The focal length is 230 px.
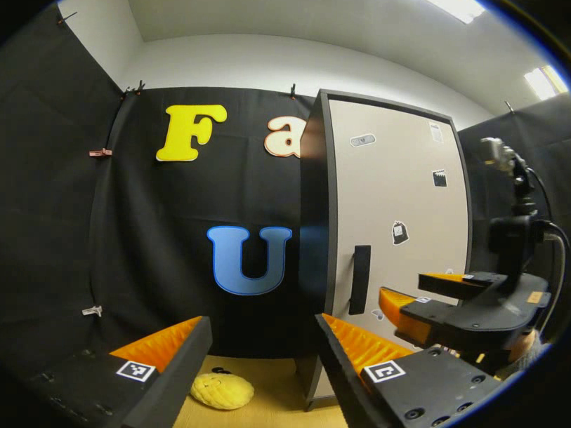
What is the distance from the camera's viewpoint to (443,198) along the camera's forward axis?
1.397ft

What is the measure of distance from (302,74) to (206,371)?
1.709 m

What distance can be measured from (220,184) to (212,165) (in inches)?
3.74

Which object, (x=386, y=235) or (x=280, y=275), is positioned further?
(x=280, y=275)

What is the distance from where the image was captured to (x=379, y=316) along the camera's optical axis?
1.293 ft

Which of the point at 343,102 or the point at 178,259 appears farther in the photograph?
the point at 178,259

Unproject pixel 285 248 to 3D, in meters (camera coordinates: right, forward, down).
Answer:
(0.001, 0.844, 0.147)

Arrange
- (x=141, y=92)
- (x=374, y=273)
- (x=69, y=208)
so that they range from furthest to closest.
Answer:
1. (x=141, y=92)
2. (x=69, y=208)
3. (x=374, y=273)

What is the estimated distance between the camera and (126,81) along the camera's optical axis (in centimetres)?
78.8

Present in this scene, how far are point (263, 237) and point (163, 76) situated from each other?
108.2cm

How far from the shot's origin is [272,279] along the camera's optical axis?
0.826 metres

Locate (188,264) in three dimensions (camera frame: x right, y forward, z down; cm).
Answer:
(-36.5, 77.8, 22.0)

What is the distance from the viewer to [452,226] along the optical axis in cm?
42.3

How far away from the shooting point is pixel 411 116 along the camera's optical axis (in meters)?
0.449

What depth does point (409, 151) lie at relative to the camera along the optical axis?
42.9 cm

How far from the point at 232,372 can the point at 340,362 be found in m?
0.856

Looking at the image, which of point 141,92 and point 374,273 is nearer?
point 374,273

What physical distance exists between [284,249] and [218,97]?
815 mm

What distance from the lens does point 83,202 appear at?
1.941 ft

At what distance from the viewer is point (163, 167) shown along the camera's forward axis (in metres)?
0.787

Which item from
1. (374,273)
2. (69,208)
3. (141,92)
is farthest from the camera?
(141,92)

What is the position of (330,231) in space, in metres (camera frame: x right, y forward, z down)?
(0.083, 0.404, 0.036)

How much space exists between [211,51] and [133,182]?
3.285 ft
